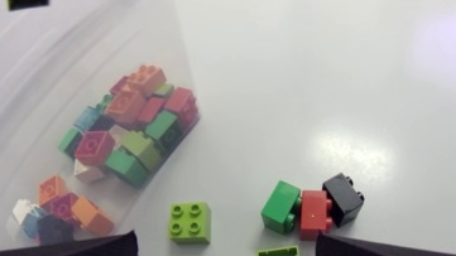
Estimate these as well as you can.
Q1. How wide do my fingers need to spread to hold the lime brick, in cm? Roughly is fine. Say it as you would aloud.
A1. Four centimetres

Q2. How far back from the lens is the lime brick, in cm? Roughly is fine. Say it as you would aloud.
A2. Twenty-three centimetres

